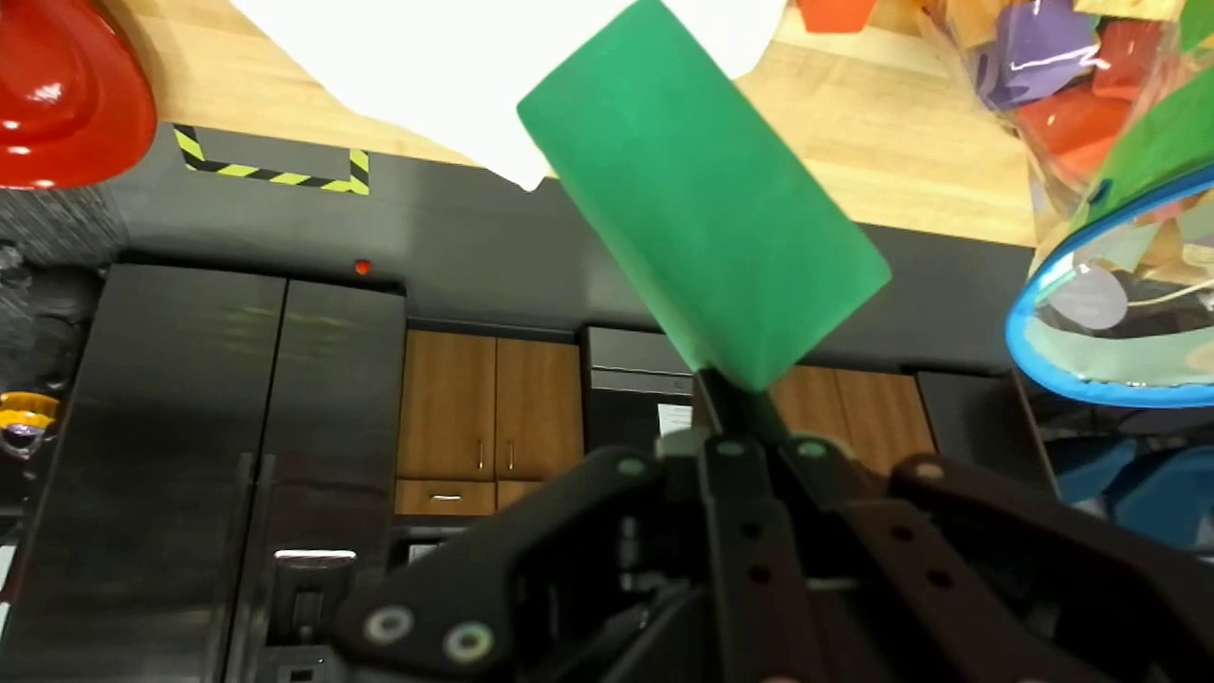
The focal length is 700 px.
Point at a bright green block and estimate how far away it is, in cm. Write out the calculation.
Location: (752, 267)
Edges: (567, 59), (815, 344)
Size in pixels = √((815 − 567)² + (344 − 59)²) = 378 px
Real size ≈ 7.9 cm
Depth = focal length × real size ÷ size in pixels = 700 × 7.9 ÷ 378 = 14.6 cm
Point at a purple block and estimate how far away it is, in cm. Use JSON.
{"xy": [1047, 44], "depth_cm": 36.3}
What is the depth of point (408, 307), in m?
2.546
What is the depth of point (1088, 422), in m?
3.542
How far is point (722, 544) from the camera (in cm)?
9.3
